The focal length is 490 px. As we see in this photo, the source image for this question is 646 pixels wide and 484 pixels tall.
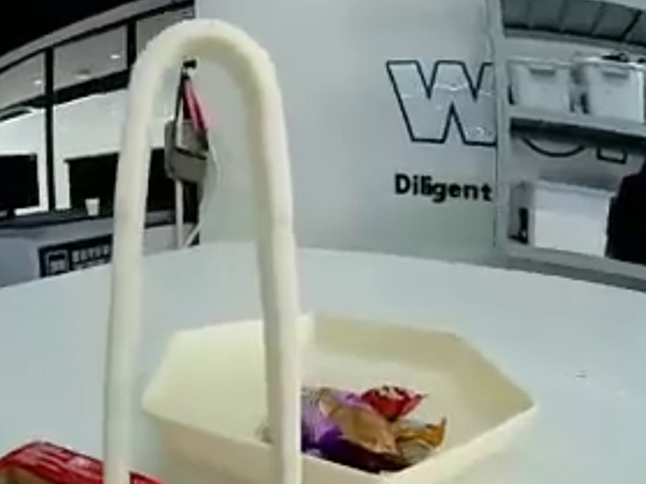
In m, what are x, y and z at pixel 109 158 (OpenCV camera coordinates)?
(-1.450, -0.630, 3.171)

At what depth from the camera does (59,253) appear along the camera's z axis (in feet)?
6.17

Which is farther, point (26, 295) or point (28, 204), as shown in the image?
point (28, 204)

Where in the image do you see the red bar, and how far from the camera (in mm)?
(77,480), 154 mm

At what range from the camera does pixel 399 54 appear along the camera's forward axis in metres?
2.47

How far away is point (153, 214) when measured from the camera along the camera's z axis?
2.41 metres

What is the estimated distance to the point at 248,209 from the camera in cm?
263.9

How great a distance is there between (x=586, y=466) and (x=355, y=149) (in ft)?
8.05

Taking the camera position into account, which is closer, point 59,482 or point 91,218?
point 59,482

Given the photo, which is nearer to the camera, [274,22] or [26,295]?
[26,295]

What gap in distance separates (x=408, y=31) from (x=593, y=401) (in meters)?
2.48

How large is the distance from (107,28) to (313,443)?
13.522 ft

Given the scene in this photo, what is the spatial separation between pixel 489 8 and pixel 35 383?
6.771 feet

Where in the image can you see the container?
(339, 420)

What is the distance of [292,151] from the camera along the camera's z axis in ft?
8.72

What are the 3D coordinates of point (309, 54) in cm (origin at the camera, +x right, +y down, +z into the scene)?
(-2.6, -103.7, 257.2)

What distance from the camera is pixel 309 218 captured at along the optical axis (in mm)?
2683

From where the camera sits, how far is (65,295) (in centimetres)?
54.3

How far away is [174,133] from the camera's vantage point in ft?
8.16
